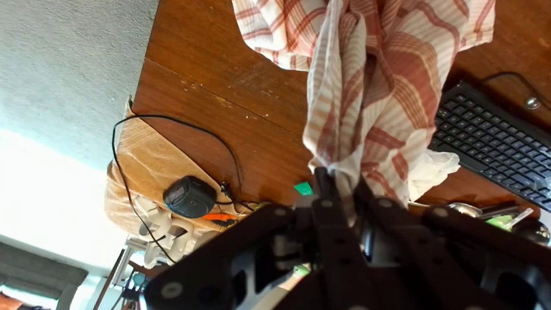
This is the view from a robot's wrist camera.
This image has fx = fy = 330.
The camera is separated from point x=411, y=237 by 9.9 centimetres.
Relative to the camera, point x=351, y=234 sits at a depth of 10.0 centimetres.
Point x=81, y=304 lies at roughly 392.8 centimetres from the camera.
